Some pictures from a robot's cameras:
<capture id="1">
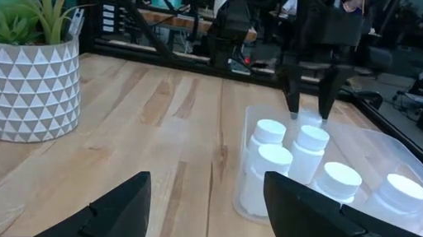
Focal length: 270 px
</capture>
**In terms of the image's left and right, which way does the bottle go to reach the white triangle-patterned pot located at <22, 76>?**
left

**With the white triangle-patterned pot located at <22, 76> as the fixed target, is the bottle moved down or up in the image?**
up

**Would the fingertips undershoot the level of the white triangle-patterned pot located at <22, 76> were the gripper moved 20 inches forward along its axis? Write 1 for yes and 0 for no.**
0

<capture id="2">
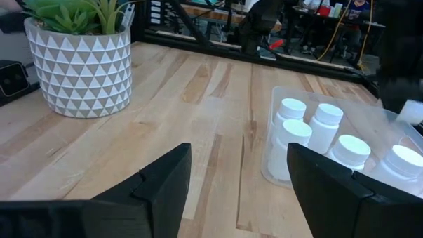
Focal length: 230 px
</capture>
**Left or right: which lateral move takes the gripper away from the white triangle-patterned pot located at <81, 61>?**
right

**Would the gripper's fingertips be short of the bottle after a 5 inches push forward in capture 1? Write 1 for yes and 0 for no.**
1

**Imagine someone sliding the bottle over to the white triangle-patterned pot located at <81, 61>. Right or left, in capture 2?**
left

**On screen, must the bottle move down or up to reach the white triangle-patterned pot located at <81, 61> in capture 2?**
up

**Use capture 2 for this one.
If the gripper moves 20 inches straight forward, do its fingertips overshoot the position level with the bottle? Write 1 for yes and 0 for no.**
1

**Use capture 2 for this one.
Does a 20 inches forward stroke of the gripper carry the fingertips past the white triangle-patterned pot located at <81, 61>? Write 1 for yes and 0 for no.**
1

